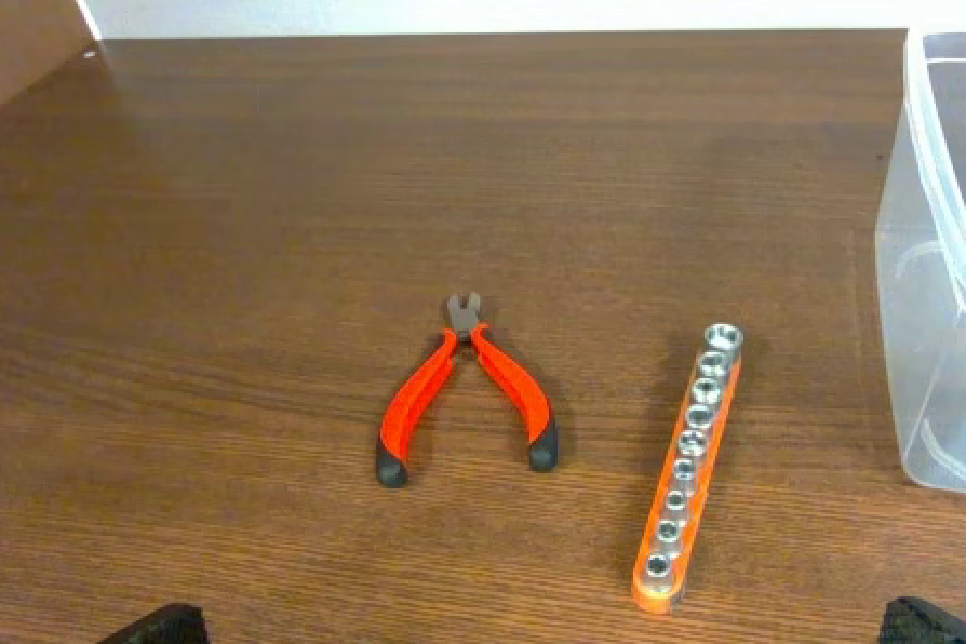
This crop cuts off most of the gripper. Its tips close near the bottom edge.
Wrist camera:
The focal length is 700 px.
Work out how far the pliers is from the camera's viewpoint.
Roughly 32.1 cm.
Operator question: is the pliers to the gripper's left in this view? Return a boolean.
True
